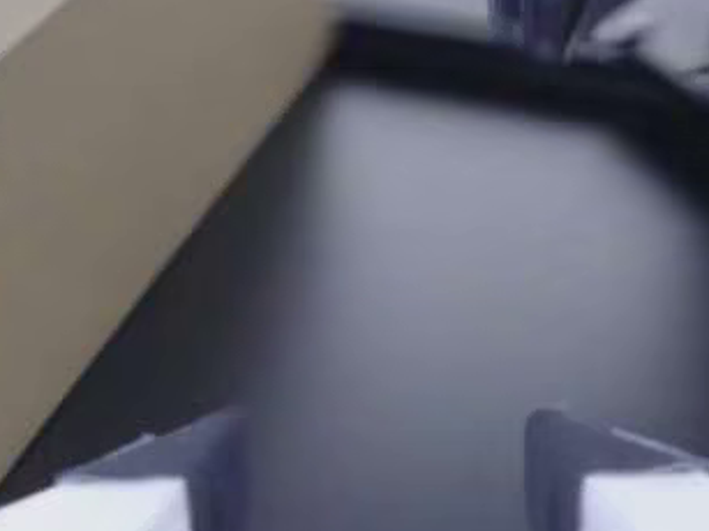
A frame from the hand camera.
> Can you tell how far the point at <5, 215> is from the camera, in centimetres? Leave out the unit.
40.3
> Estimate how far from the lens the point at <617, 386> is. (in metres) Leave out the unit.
0.467
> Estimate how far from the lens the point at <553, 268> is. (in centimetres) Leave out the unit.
52.0
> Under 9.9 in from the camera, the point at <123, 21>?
no
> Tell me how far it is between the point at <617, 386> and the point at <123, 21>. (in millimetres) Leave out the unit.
189
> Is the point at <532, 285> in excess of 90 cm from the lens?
no
